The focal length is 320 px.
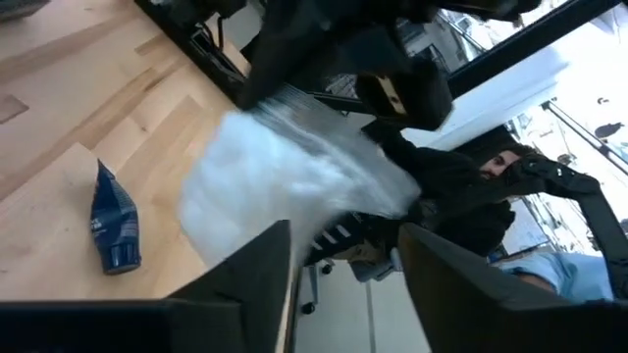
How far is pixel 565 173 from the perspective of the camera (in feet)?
1.977

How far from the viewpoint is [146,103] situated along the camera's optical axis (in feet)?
1.317

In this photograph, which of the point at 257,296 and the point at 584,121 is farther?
the point at 584,121

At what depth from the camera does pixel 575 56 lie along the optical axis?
3.570 meters

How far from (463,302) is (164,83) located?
1.572 feet

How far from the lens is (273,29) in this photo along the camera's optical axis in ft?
0.493

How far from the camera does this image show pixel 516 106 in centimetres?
392.5

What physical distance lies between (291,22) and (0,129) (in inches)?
10.87

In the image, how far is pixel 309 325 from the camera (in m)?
1.729

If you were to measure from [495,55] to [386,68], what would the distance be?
43.3cm

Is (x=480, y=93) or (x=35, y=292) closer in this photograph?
(x=35, y=292)

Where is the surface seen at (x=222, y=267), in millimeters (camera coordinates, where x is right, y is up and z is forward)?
(-21, -20, 72)

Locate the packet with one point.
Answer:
(294,186)

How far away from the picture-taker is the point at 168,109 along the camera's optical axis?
0.429 meters

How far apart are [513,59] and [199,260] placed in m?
0.541

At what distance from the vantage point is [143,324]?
3.5 cm

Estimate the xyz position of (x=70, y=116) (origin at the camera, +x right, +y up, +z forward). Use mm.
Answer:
(-244, 63, 311)

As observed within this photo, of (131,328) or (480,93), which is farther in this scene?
(480,93)
